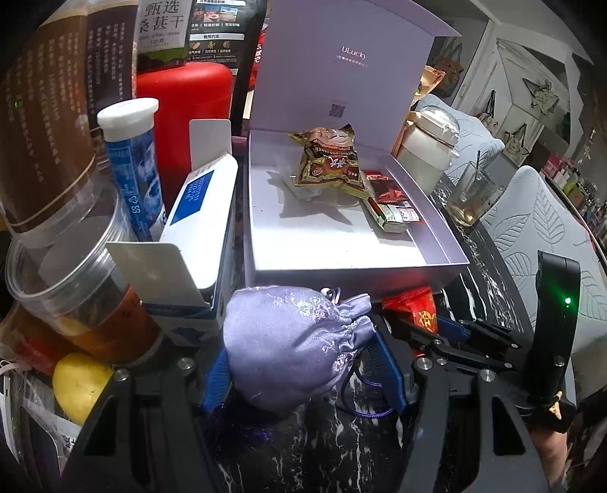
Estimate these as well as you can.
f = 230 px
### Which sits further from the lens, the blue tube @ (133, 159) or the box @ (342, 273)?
the box

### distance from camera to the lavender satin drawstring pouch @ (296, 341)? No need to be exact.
~3 inches

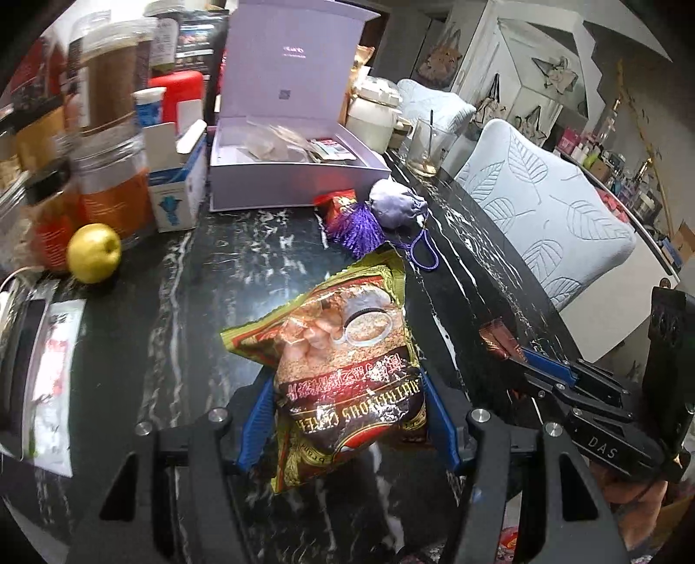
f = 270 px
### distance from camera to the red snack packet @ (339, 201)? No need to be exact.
~11 inches

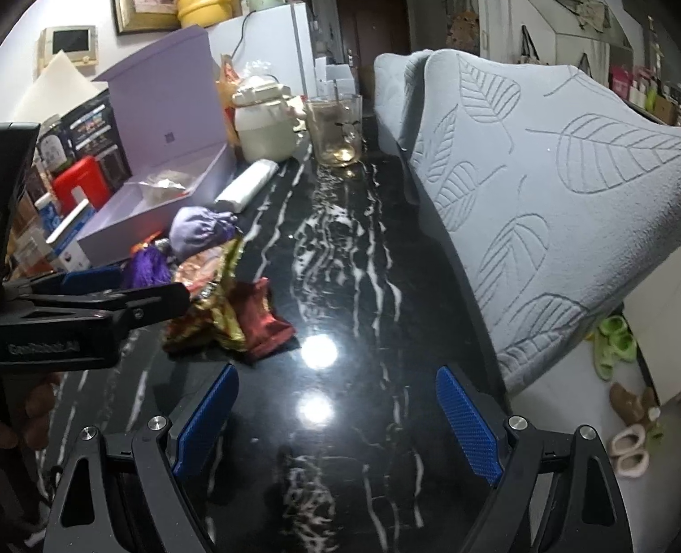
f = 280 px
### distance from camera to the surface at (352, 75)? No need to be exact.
~28 inches

